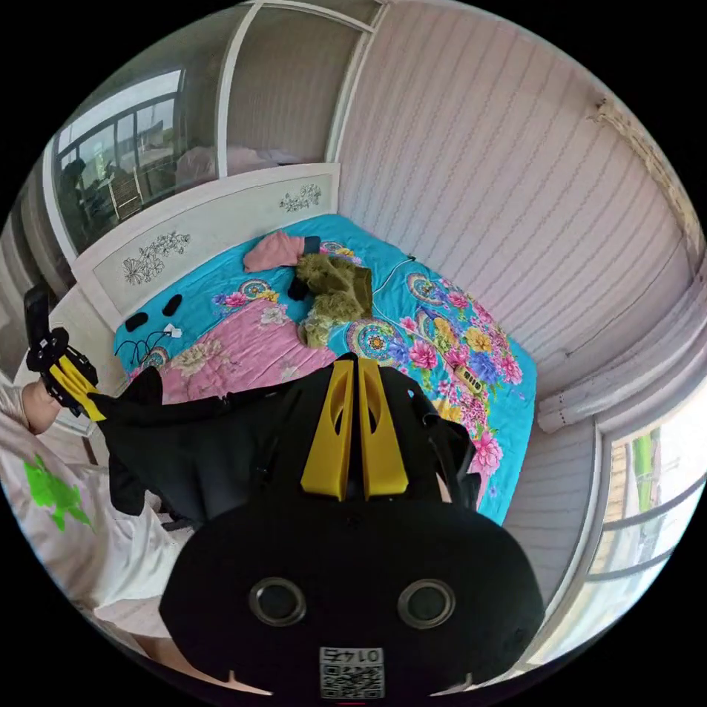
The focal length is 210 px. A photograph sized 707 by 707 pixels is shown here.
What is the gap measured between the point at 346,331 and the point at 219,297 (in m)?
0.732

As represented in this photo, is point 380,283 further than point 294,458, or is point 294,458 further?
point 380,283

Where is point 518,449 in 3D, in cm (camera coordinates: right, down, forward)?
(101.5, 57.5, 96.0)

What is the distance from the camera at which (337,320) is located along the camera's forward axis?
1033mm

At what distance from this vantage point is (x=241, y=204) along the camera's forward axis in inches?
37.97

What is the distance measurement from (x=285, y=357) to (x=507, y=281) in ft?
5.189

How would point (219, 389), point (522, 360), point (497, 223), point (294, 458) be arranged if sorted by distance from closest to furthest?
point (294, 458) < point (219, 389) < point (497, 223) < point (522, 360)

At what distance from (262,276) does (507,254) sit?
1.626 meters

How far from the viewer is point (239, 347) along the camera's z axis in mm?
873

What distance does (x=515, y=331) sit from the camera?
4.612 feet

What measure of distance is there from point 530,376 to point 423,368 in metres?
1.052

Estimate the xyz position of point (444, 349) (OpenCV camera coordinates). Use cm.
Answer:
(53.9, -2.9, 116.5)

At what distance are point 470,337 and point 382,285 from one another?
68.6 centimetres

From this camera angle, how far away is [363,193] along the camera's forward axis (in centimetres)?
143.6

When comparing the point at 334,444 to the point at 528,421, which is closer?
the point at 334,444

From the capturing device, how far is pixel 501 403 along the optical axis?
3.556 ft

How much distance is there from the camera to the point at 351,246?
1.442 metres

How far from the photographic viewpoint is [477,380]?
1.094 meters

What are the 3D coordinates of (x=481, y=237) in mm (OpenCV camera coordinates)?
(899, -825, 1183)

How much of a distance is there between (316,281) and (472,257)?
1.152 metres

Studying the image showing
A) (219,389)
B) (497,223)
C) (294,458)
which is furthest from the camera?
(497,223)

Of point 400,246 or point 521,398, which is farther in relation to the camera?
point 400,246

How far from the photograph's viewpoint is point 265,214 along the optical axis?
3.783 ft
